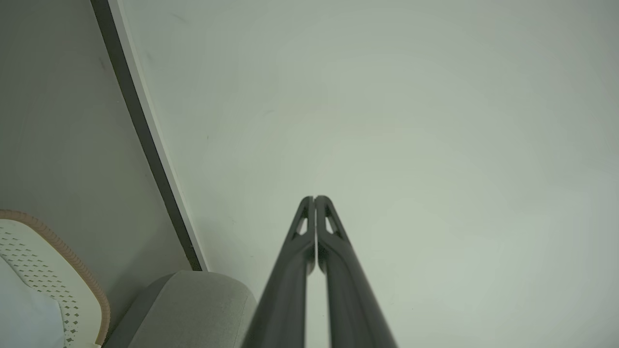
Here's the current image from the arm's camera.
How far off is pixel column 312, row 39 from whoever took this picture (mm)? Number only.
517
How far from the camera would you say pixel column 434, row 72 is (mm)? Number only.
545
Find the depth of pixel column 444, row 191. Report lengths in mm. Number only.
715
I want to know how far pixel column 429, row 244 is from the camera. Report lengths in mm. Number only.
833
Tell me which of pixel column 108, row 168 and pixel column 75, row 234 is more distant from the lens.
pixel column 108, row 168
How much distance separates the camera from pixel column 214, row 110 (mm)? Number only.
606
